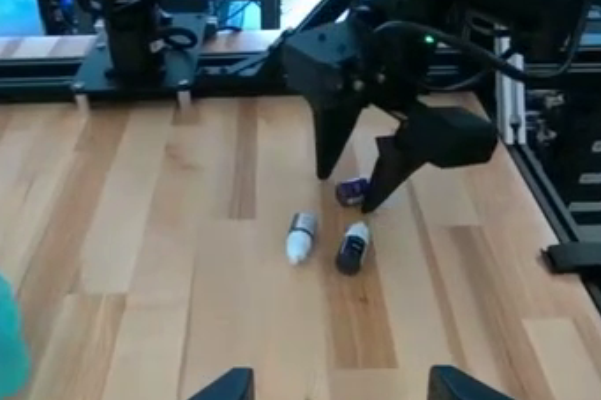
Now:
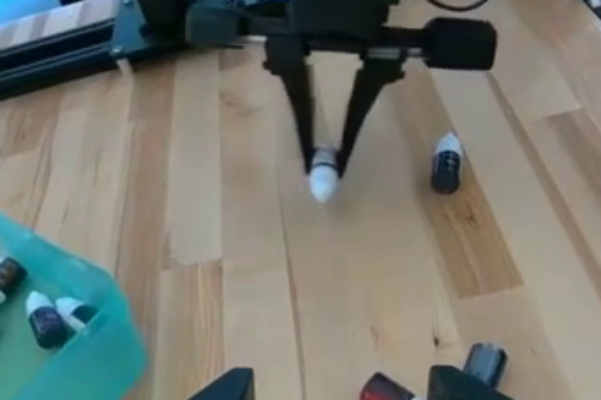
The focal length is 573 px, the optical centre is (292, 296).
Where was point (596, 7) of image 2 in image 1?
[509, 145]
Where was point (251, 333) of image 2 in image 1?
[137, 368]
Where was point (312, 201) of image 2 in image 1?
[226, 258]
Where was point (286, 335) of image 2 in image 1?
[170, 375]
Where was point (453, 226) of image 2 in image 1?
[347, 304]
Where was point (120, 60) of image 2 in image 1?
[79, 95]
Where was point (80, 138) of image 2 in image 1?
[21, 156]
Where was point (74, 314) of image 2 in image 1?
out of view
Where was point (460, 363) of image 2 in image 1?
out of view
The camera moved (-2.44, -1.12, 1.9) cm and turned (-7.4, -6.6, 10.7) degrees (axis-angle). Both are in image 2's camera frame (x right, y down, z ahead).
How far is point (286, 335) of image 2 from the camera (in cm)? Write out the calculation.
Match in image 1: (170, 375)
Lens distortion: small
Without the rotation = (170, 375) rotated by (7.4, 6.6, -10.7) degrees = (248, 315)
Shift in x = 248 - 286 = -38 px
Pixels from centre = 248 - 292 = -44 px
Depth = (focal length * move right - pixels from centre * move ahead) / shift = (573 * (-2.44) - (-44) * 1.9) / (-38) = (-1398.12 - (-83.6)) / (-38) = -1314.52 / (-38) = 34.6 cm
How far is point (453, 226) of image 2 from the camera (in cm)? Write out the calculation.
Match in image 1: (347, 304)
Lens distortion: small
Without the rotation = (347, 304) rotated by (7.4, 6.6, -10.7) degrees = (409, 213)
Shift in x = 409 - 453 = -44 px
Pixels from centre = 409 - 292 = 117 px
Depth = (focal length * move right - pixels from centre * move ahead) / shift = (573 * (-2.44) - 117 * 1.9) / (-44) = (-1398.12 - 222.3) / (-44) = -1620.42 / (-44) = 36.8 cm
